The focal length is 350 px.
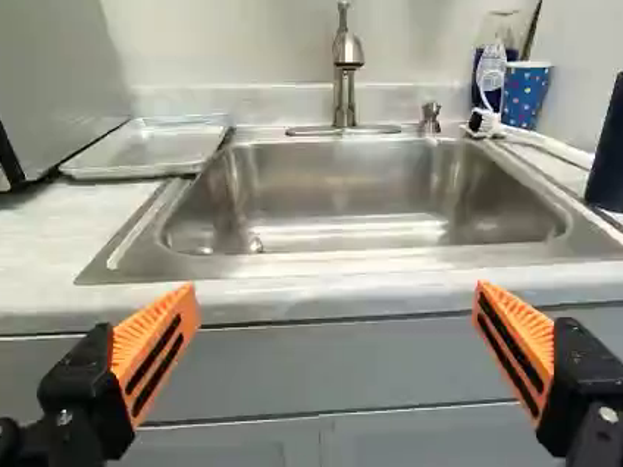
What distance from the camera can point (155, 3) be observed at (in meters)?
0.73

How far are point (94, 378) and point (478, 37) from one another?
0.94 metres

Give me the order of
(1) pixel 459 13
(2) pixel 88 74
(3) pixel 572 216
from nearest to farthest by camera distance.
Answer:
(3) pixel 572 216
(2) pixel 88 74
(1) pixel 459 13

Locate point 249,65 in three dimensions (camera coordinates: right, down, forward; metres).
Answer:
(-0.145, -0.393, 0.803)

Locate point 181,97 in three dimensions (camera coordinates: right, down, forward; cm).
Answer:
(-30.3, -31.9, 82.1)

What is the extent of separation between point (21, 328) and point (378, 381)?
14.85 inches

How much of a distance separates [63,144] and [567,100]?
914mm

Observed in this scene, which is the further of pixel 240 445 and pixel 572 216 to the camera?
pixel 240 445

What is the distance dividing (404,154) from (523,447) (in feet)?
1.81

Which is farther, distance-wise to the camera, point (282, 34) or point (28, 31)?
point (282, 34)

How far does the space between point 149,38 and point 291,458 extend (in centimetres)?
85.3

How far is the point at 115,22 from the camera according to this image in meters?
0.75

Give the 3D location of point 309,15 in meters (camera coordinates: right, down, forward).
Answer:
(-0.005, -0.483, 0.747)

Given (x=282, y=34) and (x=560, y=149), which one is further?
(x=282, y=34)

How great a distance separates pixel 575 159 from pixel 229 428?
2.232 feet

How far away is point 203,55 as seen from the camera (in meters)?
0.79

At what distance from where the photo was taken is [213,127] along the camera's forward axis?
0.83 m

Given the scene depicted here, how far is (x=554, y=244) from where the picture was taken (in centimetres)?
39.3

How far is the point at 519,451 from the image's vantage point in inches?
20.28

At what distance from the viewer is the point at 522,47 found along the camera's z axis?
2.419ft

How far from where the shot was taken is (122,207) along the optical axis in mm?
512

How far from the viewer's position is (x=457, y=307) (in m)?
0.36

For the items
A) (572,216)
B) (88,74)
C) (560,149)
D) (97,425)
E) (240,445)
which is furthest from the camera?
(88,74)
